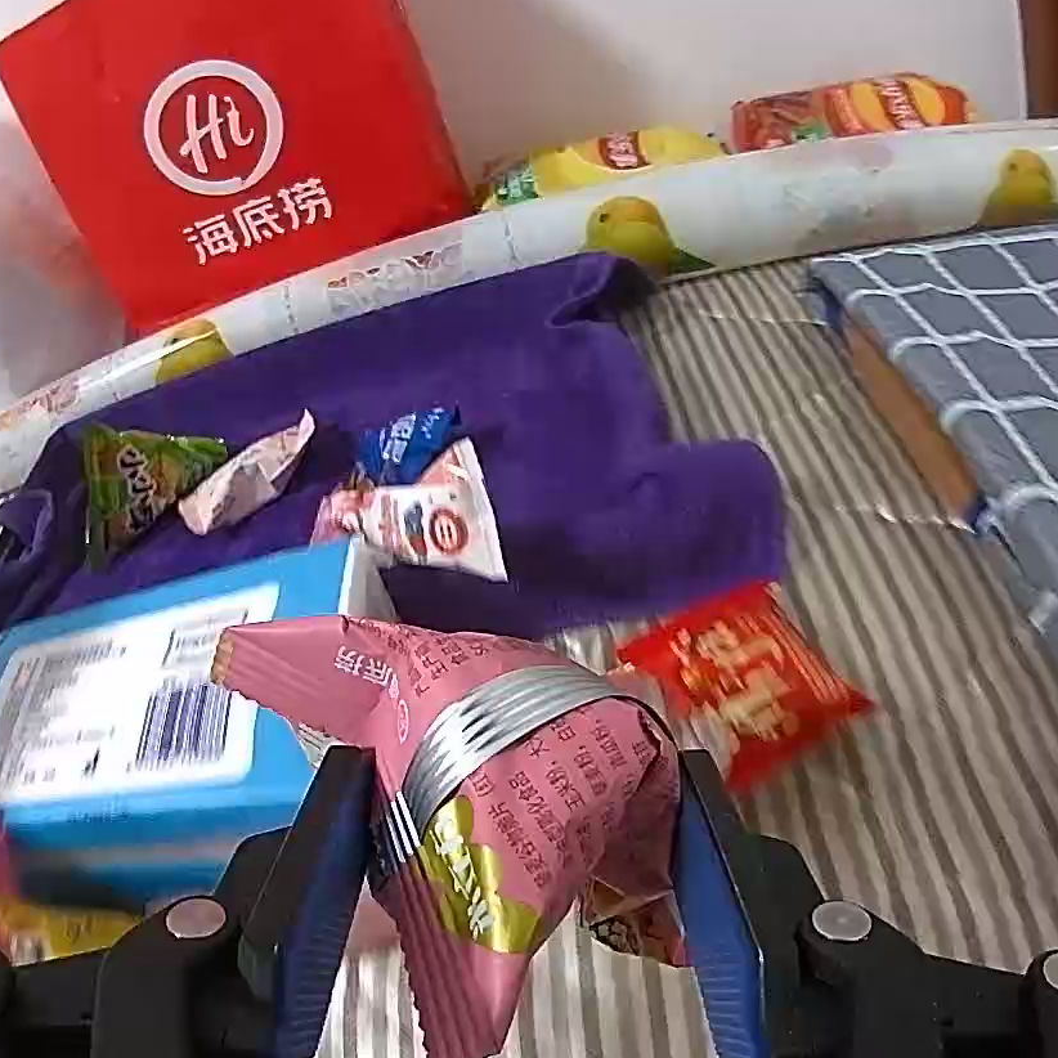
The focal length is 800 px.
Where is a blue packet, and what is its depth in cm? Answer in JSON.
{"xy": [407, 448], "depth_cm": 31.5}
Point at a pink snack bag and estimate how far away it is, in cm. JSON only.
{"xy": [570, 814], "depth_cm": 9.3}
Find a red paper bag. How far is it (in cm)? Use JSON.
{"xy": [228, 111], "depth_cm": 36.8}
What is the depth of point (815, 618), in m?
0.24
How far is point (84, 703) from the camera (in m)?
0.21
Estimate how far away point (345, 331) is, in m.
0.40
